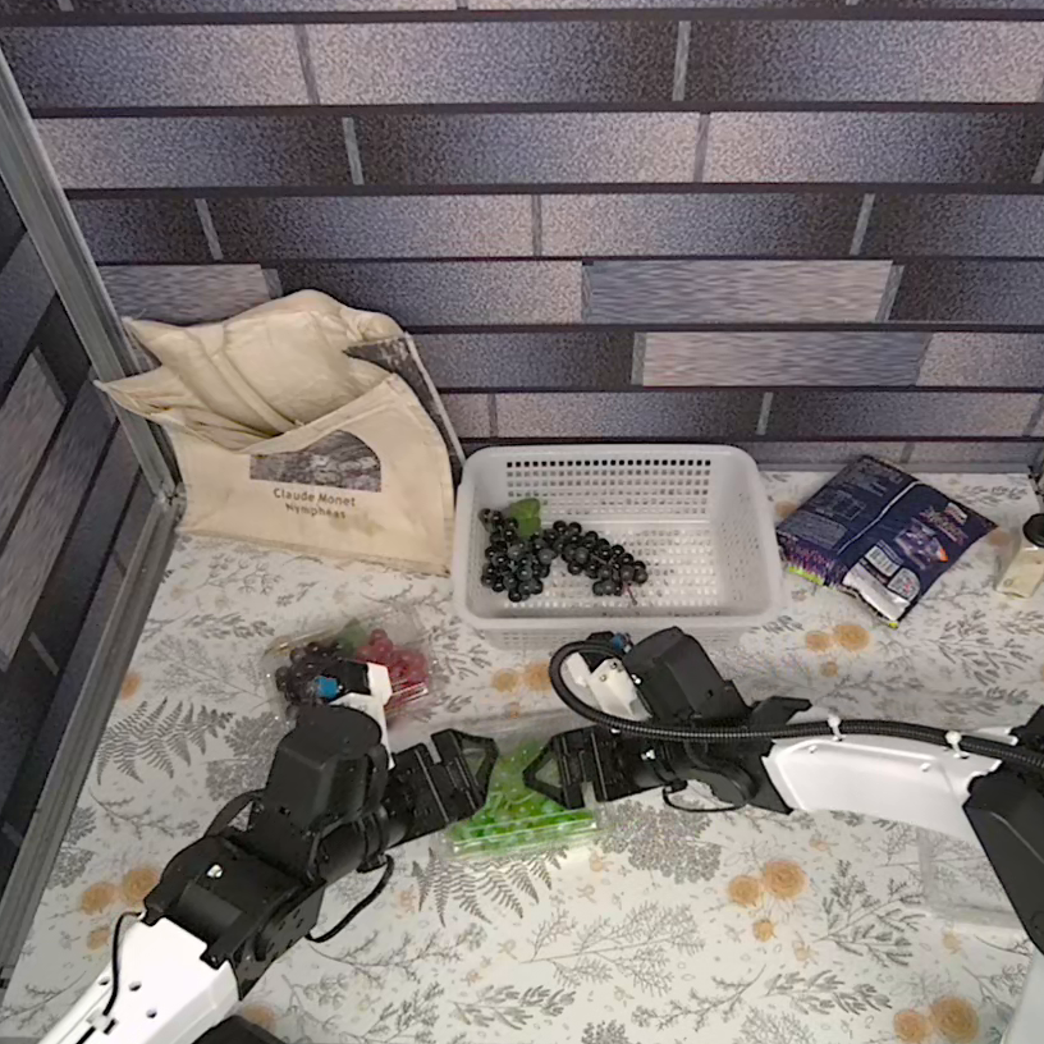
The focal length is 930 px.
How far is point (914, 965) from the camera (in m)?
0.844
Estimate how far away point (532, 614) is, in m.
1.095
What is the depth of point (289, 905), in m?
0.560
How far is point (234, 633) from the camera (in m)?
1.077
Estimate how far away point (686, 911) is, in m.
0.875
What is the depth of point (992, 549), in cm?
114.5
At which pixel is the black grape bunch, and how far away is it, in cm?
(518, 546), 104.7 cm
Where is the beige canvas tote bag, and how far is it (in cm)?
(344, 453), 108.3 cm
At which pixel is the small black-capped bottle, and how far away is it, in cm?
(1040, 536), 104.3 cm
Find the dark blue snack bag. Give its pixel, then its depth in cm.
(894, 541), 110.7 cm
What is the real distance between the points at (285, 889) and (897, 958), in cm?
58.0
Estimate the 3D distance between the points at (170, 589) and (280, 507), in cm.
16.2
